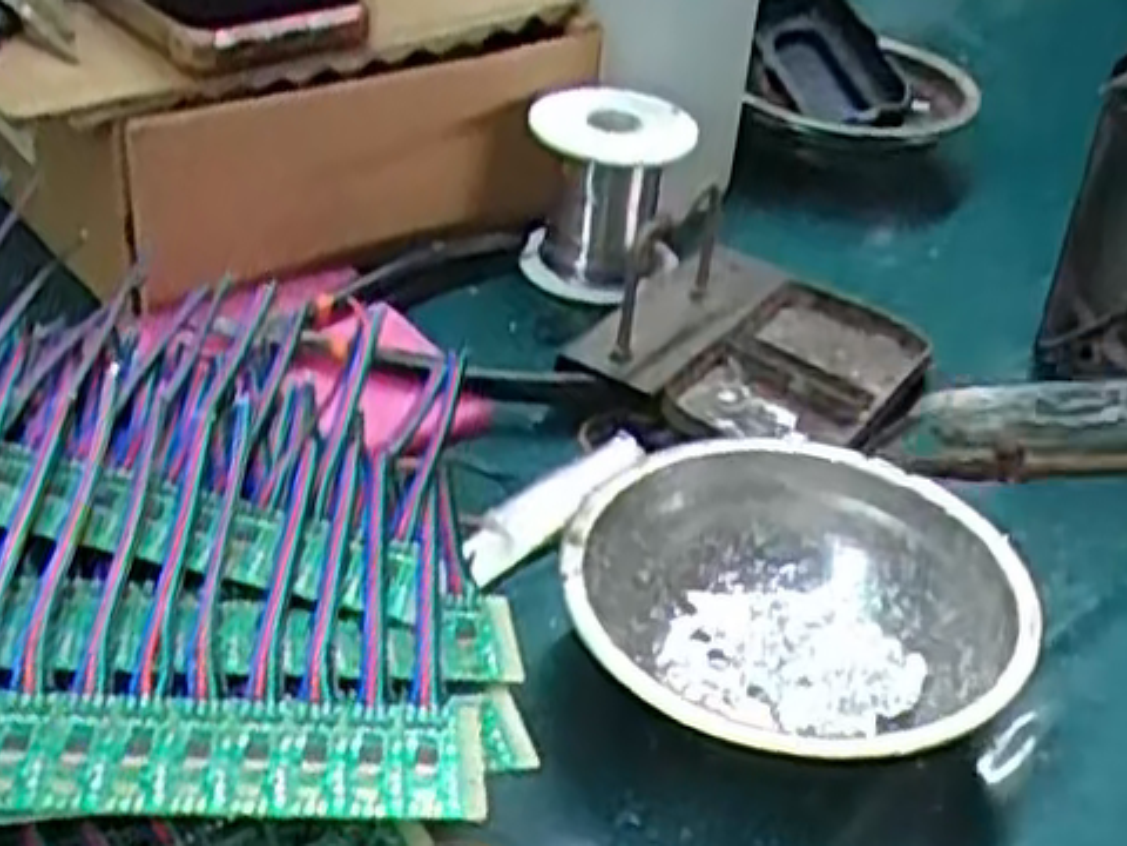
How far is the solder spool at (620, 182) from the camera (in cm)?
59.3
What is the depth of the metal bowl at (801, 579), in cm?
41.0
